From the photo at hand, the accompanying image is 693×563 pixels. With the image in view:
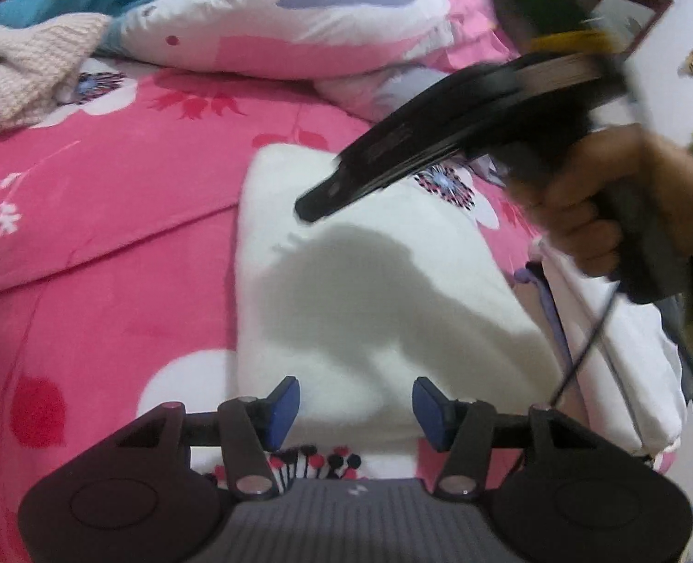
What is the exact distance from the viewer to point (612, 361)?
0.246 metres

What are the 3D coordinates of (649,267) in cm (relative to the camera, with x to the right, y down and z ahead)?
(15.9, -1.0, 12.9)

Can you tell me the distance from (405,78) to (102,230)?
0.518m

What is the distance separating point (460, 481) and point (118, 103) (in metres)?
0.520

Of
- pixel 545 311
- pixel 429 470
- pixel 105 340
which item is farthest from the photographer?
pixel 545 311

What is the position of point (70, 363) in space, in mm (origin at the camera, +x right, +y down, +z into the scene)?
(-181, 50, 167)

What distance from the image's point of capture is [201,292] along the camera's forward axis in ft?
0.805

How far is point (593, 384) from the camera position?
9.83 inches

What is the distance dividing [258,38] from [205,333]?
0.415m

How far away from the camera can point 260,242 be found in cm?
25.9

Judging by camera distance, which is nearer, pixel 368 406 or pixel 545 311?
pixel 368 406

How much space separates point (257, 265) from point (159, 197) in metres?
0.136

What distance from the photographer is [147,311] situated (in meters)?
0.217

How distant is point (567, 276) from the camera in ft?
1.056

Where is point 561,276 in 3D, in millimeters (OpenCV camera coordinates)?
(240, -9, 333)

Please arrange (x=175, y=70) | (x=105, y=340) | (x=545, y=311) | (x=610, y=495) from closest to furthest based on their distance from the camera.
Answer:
1. (x=610, y=495)
2. (x=105, y=340)
3. (x=545, y=311)
4. (x=175, y=70)

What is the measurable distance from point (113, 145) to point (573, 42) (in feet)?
1.355

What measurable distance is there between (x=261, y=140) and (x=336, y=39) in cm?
20.5

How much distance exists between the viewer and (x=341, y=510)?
0.176 feet

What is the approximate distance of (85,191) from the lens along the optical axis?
0.248 meters

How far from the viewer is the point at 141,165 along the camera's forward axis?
0.299 metres

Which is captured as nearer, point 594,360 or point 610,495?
point 610,495

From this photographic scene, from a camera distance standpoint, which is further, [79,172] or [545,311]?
[545,311]
